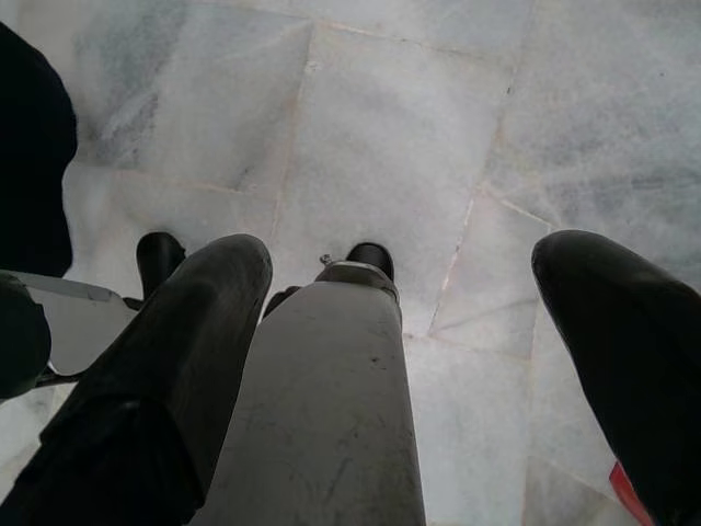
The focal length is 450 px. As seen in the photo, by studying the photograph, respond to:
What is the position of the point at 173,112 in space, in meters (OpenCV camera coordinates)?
(-0.246, -0.200, 0.604)

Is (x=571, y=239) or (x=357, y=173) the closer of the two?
(x=571, y=239)

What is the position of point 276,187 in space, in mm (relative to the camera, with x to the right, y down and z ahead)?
(-105, -96, 606)

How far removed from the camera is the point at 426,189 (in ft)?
1.948

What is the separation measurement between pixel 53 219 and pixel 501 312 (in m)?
0.611

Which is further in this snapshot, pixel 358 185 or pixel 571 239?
pixel 358 185

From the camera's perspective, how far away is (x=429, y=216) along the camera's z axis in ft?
1.959

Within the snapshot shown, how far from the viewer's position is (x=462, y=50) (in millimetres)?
574

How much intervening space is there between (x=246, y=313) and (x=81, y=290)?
0.390 m

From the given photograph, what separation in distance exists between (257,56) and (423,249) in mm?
340

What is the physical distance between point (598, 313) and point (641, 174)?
2.013 feet

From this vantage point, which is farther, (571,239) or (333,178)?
(333,178)

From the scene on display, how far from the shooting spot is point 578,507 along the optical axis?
61.8cm

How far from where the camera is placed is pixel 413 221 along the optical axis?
0.599m

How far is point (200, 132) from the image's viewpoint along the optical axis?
60.5cm

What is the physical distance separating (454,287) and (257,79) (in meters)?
0.386

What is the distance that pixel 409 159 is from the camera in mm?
592

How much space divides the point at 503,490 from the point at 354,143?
0.526m

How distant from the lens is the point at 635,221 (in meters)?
0.586

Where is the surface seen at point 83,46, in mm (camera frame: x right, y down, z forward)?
(-366, -288, 598)

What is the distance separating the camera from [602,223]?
23.16 inches
